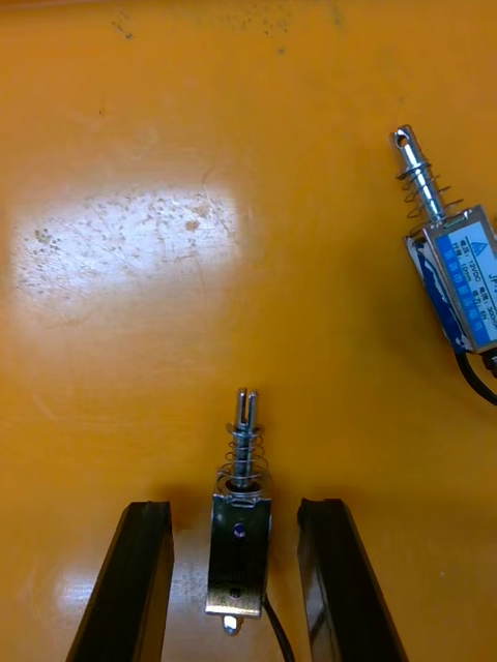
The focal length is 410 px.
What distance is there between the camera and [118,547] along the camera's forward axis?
85 mm

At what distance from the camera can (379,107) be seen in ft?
0.323

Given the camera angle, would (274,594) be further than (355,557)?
Yes

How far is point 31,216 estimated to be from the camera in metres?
0.106

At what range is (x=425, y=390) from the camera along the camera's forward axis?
10.3 cm

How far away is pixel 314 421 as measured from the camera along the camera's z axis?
0.106 meters

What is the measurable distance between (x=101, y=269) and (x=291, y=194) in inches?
2.06

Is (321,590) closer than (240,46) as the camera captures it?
Yes

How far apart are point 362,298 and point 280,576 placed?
0.257ft

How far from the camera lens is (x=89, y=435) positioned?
110 millimetres

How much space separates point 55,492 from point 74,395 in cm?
2.8

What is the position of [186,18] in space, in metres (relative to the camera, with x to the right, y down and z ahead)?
(-0.013, -0.075, 0.100)

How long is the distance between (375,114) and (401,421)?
7.7cm

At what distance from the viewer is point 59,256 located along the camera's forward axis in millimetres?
106

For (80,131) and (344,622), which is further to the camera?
(80,131)

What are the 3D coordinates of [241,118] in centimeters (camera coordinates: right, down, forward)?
(0.1, -5.1, 10.1)

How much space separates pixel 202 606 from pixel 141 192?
4.47 inches

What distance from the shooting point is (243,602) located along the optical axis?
0.094 meters

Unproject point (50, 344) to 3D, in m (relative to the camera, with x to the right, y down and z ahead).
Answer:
(-0.050, 0.006, 0.108)

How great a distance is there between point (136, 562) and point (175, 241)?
73mm

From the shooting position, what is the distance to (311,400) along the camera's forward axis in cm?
10.5
